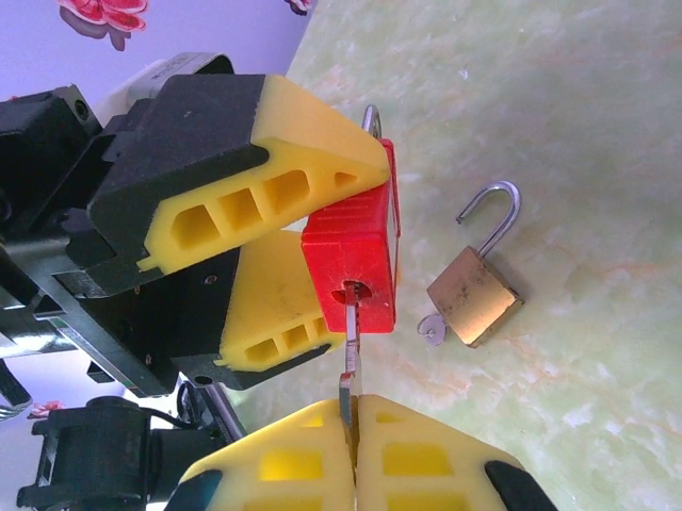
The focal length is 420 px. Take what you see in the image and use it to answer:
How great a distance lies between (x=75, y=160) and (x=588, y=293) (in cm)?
22.1

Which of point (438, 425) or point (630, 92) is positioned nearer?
point (438, 425)

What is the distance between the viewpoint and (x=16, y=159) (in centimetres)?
9.4

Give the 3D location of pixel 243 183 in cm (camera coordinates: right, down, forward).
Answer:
(-2.2, -1.6, 9.1)

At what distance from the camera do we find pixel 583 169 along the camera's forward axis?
22.5cm

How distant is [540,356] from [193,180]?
7.76 inches

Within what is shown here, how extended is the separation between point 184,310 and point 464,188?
20.7cm

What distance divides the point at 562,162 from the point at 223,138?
21.1 centimetres

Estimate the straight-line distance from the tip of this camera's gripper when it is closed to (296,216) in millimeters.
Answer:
49

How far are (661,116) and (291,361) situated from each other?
0.214 meters

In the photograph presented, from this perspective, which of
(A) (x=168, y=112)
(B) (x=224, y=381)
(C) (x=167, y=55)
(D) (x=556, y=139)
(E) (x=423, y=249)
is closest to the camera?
(A) (x=168, y=112)

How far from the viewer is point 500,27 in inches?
11.69

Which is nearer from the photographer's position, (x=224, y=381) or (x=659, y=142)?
(x=224, y=381)

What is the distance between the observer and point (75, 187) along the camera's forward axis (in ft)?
0.330

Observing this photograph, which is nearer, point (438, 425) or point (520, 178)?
point (438, 425)

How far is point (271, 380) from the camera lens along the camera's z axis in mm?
379

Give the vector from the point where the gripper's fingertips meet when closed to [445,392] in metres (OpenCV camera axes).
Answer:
(0.059, 0.045, 0.155)

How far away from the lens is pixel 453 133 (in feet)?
0.990

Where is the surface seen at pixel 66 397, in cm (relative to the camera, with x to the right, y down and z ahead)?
(-41.6, 21.2, 61.6)

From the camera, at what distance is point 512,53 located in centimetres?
28.3

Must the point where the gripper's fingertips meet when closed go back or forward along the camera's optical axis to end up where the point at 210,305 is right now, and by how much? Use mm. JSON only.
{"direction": "forward", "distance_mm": 43}

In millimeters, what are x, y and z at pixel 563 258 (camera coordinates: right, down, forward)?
(117, 1, 220)

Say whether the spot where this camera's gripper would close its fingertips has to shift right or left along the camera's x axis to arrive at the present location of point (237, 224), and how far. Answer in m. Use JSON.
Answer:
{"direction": "left", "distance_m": 0.027}

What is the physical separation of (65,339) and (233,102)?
0.085 metres

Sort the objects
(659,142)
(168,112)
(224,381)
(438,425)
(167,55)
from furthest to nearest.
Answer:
1. (167,55)
2. (659,142)
3. (224,381)
4. (168,112)
5. (438,425)

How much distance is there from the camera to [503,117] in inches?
10.75

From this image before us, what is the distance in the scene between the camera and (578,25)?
0.827 feet
